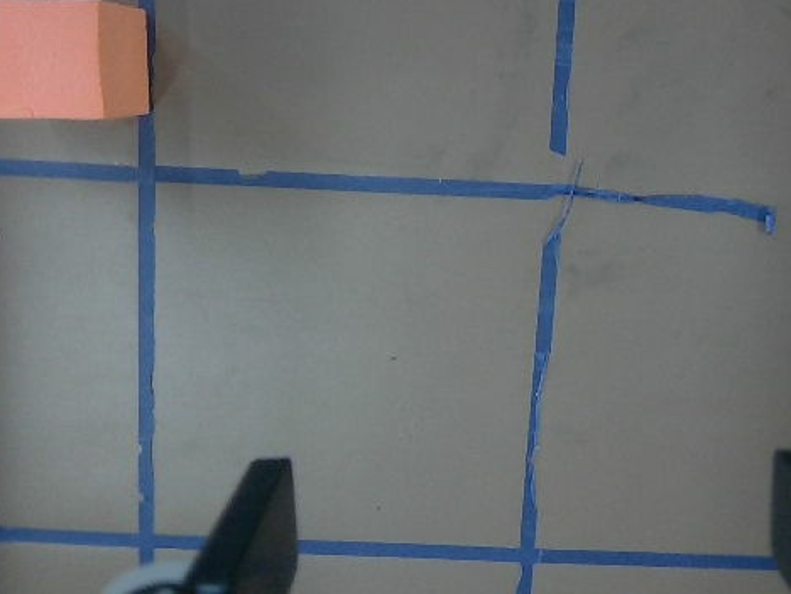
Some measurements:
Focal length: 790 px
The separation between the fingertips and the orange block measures 13.7 in.
